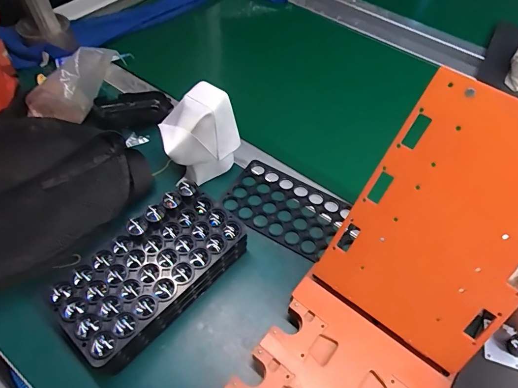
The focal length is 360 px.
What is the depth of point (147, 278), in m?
0.357
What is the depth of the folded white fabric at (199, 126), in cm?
46.7
